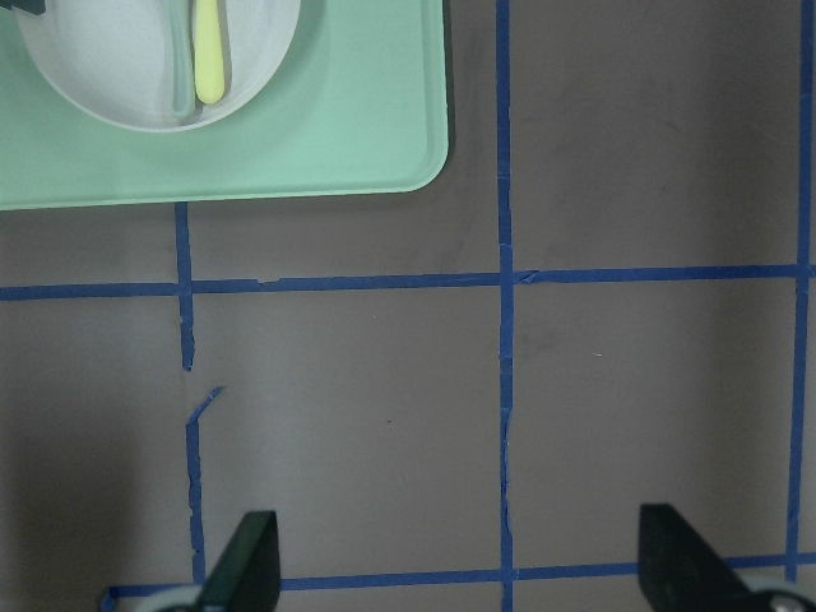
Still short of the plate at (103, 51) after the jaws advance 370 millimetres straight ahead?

no

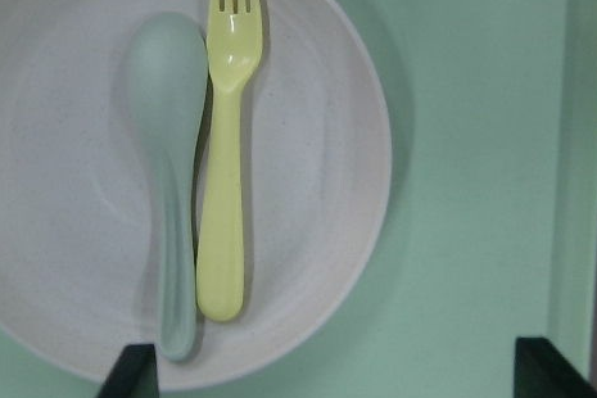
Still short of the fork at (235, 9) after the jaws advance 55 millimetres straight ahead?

yes

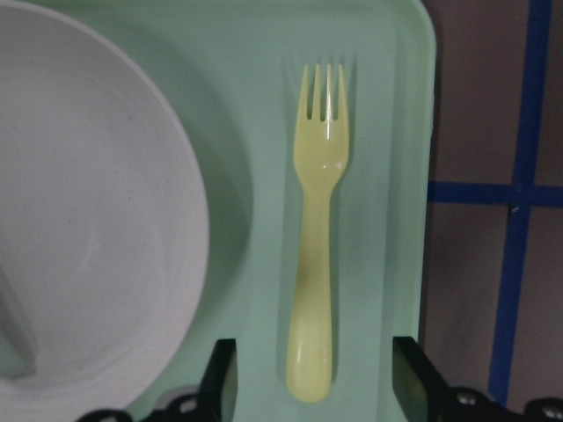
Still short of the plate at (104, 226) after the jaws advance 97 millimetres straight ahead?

no

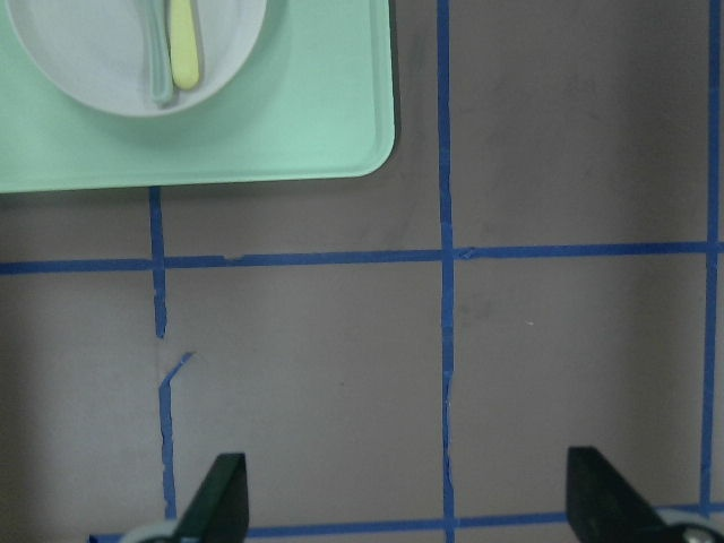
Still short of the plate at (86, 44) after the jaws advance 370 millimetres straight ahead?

no

